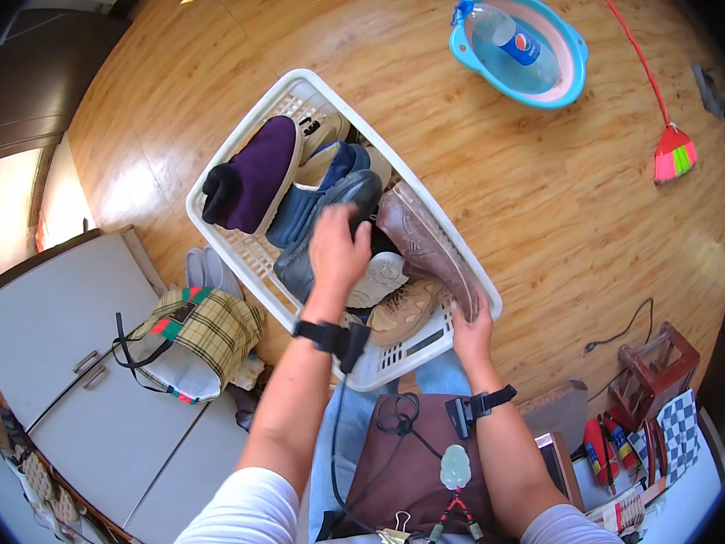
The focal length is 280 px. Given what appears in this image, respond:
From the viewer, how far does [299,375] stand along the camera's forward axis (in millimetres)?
296

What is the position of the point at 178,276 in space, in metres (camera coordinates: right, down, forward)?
(-0.694, 0.016, 0.884)

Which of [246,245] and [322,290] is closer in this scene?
[322,290]

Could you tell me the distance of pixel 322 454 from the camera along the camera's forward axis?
458mm

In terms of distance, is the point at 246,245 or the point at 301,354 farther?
the point at 246,245

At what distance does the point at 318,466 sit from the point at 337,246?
41.4 centimetres

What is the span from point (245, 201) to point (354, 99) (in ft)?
1.367

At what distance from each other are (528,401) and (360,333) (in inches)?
35.77

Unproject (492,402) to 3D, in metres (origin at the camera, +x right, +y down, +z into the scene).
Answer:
(0.184, 0.181, 0.329)

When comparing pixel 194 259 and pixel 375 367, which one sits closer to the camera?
pixel 375 367

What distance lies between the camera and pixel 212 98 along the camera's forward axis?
63.9cm

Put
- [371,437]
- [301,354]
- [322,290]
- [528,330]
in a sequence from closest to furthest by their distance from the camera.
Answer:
[301,354] < [322,290] < [371,437] < [528,330]

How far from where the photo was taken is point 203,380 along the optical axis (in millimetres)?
775

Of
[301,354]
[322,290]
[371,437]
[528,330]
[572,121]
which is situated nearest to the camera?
[301,354]

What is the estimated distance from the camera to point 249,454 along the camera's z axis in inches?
8.95

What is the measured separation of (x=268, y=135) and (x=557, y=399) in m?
1.155

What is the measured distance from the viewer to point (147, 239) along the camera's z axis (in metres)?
0.850

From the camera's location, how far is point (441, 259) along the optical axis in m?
0.389

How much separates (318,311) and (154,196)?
0.902 meters

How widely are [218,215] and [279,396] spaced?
0.355 meters

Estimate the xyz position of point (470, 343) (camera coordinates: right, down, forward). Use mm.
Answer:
(165, 108, 393)

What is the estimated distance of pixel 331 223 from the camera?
0.363 metres

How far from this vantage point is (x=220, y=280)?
0.826 meters
